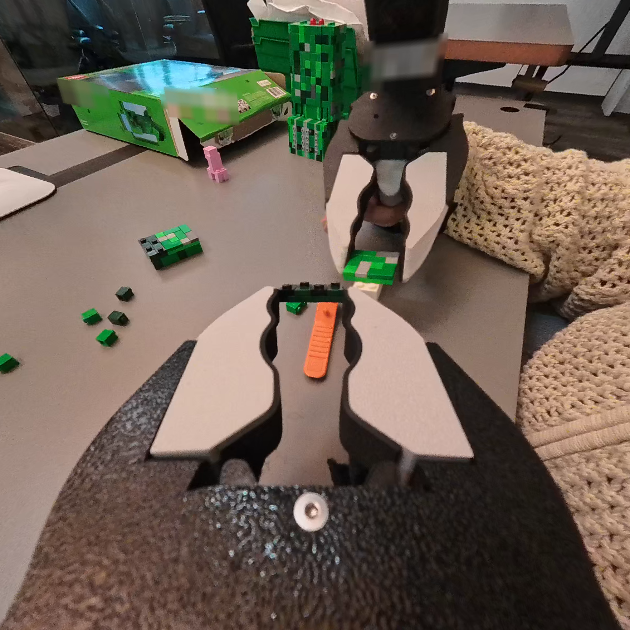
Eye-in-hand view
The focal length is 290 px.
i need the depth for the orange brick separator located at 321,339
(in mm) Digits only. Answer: 214
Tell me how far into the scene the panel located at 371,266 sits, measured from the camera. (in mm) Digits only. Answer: 188
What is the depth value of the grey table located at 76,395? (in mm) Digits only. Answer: 189
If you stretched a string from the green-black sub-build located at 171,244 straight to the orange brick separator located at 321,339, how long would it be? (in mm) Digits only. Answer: 175
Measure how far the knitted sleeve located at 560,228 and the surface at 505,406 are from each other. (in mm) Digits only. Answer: 173
